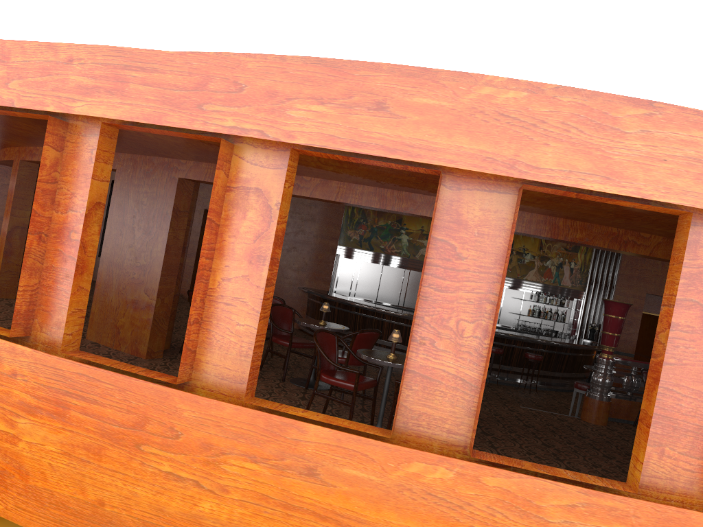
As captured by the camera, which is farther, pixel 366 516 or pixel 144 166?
pixel 144 166

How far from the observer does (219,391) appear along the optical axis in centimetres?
360

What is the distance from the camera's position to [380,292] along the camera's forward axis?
1547 centimetres

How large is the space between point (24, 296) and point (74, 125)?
117 centimetres

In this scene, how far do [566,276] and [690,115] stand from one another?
9848 mm

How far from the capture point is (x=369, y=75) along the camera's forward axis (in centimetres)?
323

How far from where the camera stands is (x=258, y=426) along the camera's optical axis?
3.31 m

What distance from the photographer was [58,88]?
3779mm

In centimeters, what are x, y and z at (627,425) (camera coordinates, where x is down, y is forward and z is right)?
(207, 820, 371)

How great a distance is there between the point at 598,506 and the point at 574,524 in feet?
0.49

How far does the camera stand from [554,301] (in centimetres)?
1521

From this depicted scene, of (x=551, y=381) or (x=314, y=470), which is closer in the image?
(x=314, y=470)

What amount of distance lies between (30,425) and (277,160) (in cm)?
221

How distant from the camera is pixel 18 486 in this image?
12.2 feet

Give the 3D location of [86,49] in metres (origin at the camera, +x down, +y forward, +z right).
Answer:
(-1.35, 3.71, -1.61)

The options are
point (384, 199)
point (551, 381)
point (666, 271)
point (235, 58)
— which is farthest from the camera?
point (666, 271)

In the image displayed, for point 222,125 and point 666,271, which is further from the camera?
point 666,271

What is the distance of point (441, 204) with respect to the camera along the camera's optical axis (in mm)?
3351

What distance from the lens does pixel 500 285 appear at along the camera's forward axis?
10.8ft

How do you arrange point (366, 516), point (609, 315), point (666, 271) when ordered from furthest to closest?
point (666, 271), point (609, 315), point (366, 516)

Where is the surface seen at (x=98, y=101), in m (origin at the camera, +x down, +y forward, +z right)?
(-1.03, 3.66, -1.52)

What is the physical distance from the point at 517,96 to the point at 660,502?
225 cm

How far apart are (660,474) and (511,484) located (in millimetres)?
831
